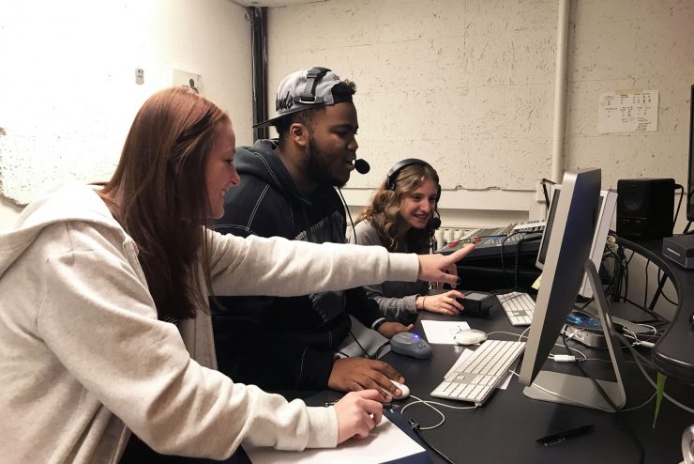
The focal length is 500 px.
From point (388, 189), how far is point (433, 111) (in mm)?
1262

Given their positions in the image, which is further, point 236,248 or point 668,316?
point 668,316

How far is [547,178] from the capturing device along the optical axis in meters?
2.97

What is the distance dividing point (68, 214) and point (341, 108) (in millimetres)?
908

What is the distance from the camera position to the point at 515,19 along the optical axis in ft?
9.73

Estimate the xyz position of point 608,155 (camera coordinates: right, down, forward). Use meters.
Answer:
(1.50, -0.44, 2.85)

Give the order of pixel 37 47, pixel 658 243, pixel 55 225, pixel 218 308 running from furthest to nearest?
pixel 37 47, pixel 658 243, pixel 218 308, pixel 55 225

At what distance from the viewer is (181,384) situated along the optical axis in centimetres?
66

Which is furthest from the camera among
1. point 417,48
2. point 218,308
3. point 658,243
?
point 417,48

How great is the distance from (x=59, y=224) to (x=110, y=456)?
1.10ft

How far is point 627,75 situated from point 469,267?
162cm

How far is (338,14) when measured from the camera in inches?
134

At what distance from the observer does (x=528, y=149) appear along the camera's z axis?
3.01m

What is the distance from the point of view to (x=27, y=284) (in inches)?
26.5

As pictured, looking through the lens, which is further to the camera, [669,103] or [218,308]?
[669,103]

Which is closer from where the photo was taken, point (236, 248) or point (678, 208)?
point (236, 248)

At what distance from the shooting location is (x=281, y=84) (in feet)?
4.89

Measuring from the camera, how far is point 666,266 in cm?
136

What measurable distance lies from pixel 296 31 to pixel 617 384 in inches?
126

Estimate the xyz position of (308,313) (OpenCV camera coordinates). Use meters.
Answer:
(-0.10, 0.21, 1.28)

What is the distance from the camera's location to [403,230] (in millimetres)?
2139

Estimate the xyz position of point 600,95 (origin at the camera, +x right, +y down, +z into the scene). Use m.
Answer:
(1.45, -0.78, 2.83)

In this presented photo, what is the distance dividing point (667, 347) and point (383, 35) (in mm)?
2990
